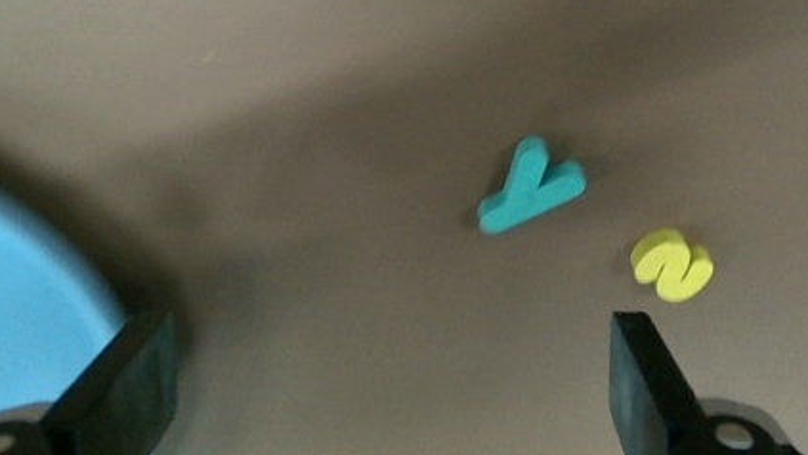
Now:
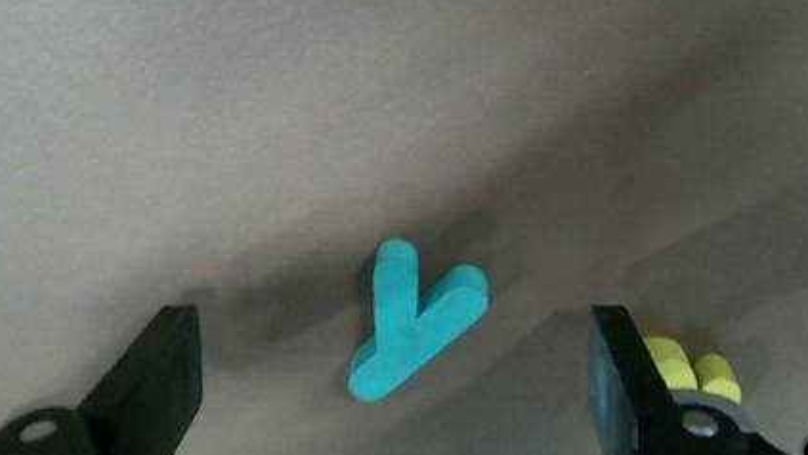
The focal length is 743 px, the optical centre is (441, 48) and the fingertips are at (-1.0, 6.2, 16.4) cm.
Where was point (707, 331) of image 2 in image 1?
[702, 230]
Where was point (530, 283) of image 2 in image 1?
[612, 179]
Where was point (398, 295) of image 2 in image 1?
[529, 171]
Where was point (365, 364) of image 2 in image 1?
[494, 210]
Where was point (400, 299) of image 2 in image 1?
[530, 174]
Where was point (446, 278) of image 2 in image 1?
[560, 166]
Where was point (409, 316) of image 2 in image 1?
[533, 186]
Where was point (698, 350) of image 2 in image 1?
[692, 240]
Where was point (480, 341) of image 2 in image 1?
[566, 209]
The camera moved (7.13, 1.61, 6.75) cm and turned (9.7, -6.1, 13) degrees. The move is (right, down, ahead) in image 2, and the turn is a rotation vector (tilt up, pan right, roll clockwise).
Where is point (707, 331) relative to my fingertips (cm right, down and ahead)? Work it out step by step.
In image 1: (702, 230)
Lens distortion: small
Without the rotation = (702, 230) rotated by (-9.7, 6.1, -13) degrees = (865, 301)
Shift in x = 865 - 707 = 158 px
Pixels from centre = 865 - 441 = 424 px
Depth = (focal length · move right - pixels from centre · move ahead) / shift = (743 · 7.13 - 424 · 6.75) / 158 = (5297.59 - 2862) / 158 = 2435.59 / 158 = 15.4 cm
Right of the camera = (x - centre x) · depth / focal length = (707 - 441) · 15.4 / 743 = 5.5 cm
Down from the camera = (y - centre y) · depth / focal length = (331 - 48) · 15.4 / 743 = 5.9 cm
Offset = (right, down, depth) - fingertips = (5.5, 5.9, 15.4) - (-1.0, 6.2, 16.4) = (6.5, -0.3, -1.0) cm
Between the fingers? no
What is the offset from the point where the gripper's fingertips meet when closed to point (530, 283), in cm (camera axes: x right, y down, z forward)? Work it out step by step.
In image 1: (612, 179)
Lens distortion: small
Without the rotation = (612, 179) rotated by (-9.7, 6.1, -13) degrees = (749, 264)
Shift in x = 749 - 530 = 219 px
Pixels from centre = 749 - 441 = 308 px
Depth = (focal length · move right - pixels from centre · move ahead) / shift = (743 · 7.13 - 308 · 6.75) / 219 = (5297.59 - 2079) / 219 = 3218.59 / 219 = 14.7 cm
Right of the camera = (x - centre x) · depth / focal length = (530 - 441) · 14.7 / 743 = 1.8 cm
Down from the camera = (y - centre y) · depth / focal length = (283 - 48) · 14.7 / 743 = 4.6 cm
Offset = (right, down, depth) - fingertips = (1.8, 4.6, 14.7) - (-1.0, 6.2, 16.4) = (2.8, -1.6, -1.7) cm
Between the fingers? maybe
